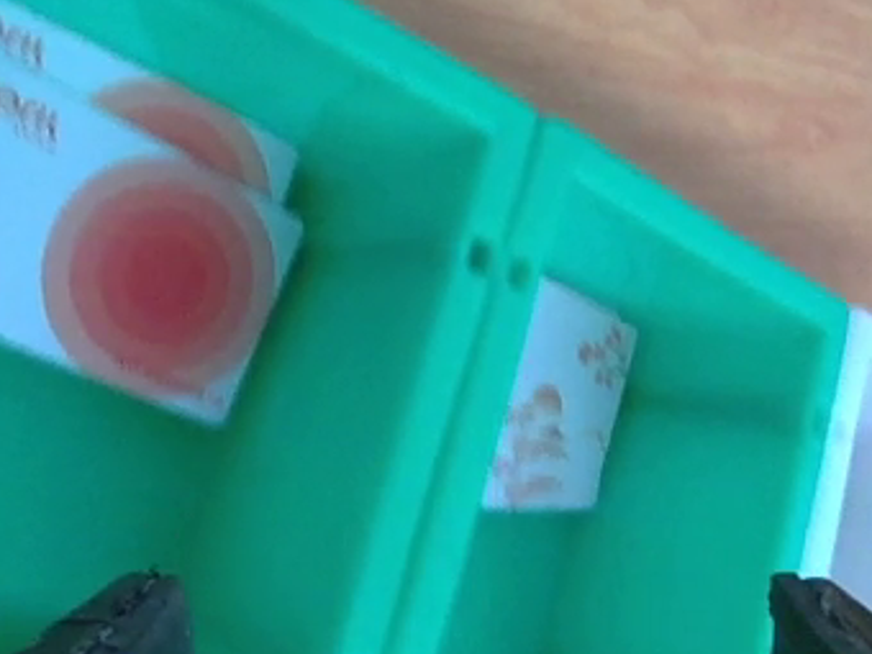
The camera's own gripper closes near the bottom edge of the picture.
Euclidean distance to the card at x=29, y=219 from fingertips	15.4 cm
